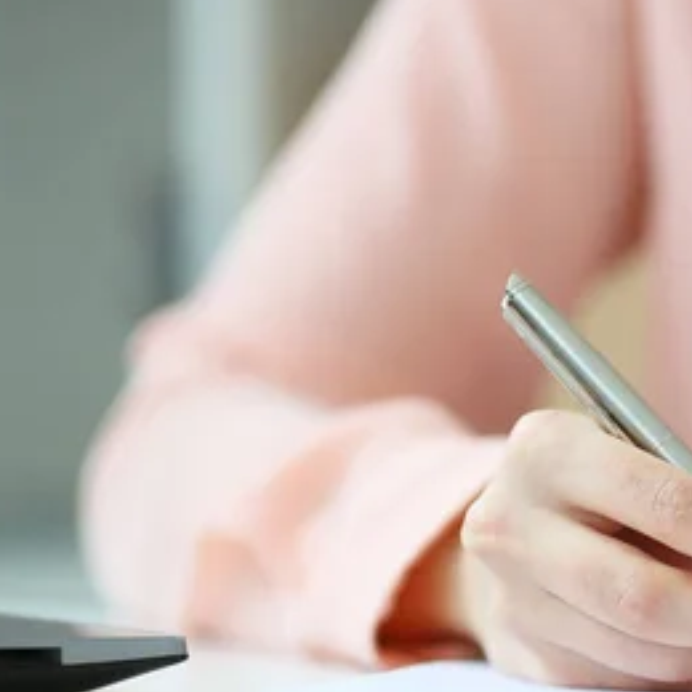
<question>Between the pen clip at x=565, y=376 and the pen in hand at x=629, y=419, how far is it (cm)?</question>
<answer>I get 1.8 cm.</answer>
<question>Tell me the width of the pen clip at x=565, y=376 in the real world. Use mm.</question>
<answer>roughly 4 mm</answer>
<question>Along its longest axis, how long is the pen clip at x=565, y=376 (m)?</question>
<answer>close to 0.043 m</answer>
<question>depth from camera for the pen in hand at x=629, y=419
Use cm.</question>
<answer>Roughly 72.0 cm.</answer>
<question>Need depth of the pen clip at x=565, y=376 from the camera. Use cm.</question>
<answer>Roughly 72.0 cm from the viewpoint.</answer>
